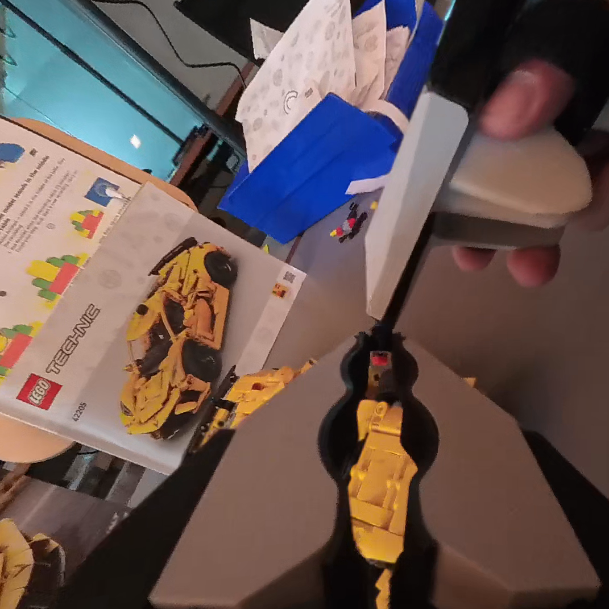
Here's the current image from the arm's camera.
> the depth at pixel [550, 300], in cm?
Around 22.9 cm
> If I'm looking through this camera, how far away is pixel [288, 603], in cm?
Around 6.1 cm
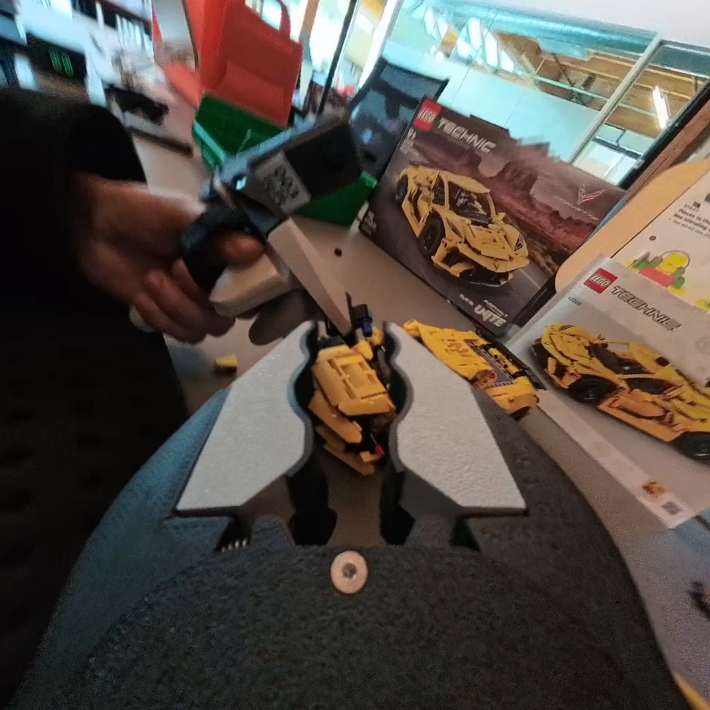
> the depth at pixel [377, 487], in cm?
Around 22.5 cm
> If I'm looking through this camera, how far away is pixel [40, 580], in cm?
Around 11.3 cm
